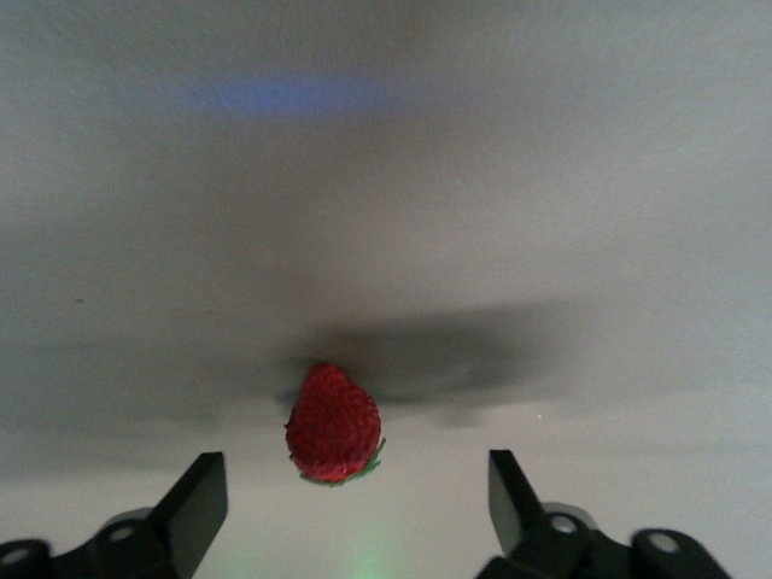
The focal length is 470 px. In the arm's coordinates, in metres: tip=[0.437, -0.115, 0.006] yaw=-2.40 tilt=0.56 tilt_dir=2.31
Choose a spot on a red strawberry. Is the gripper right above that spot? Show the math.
Red strawberry: at (333, 428)
Where the gripper would land: (359, 424)
Gap right in the picture: about -0.006 m
Gap up in the picture: about 0.029 m
Picture right, in the arm's axes = (cos(yaw), sin(yaw)) = (cos(-2.40), sin(-2.40)) = (-0.737, -0.675)
Picture up, in the arm's axes = (-sin(yaw), cos(yaw)) = (0.675, -0.737)
Move = gap right * picture right + gap up * picture up = -0.006 * (-0.737, -0.675) + 0.029 * (0.675, -0.737) = (0.024, -0.017) m
Target = tip + move = (0.437, -0.115) + (0.024, -0.017) = (0.461, -0.132) m
Distance to move = sqrt(0.024^2 + (-0.017)^2) = 0.029 m
Lined up (within 0.02 m)? 0.029 >= 0.02, so no
